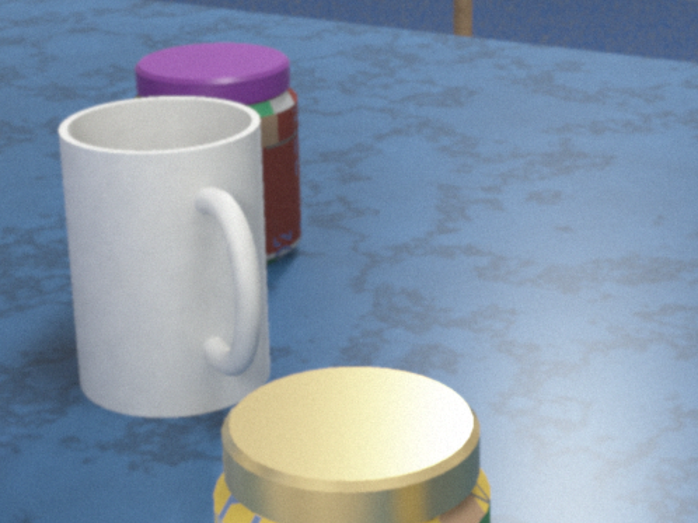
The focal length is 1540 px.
Along the viewing direction, how far away is the jar at pixel (352, 501) in m? Digits only.
0.360

Could you work out the distance between the jar at pixel (352, 501) and point (425, 499) in m? Digits only.
0.018

Is the distance from the camera to the mug at pixel (167, 254) greater than the distance to point (405, 375)?
yes

Determine whether point (252, 96) is positioned at a distance of less than 0.3 m from the camera.
no

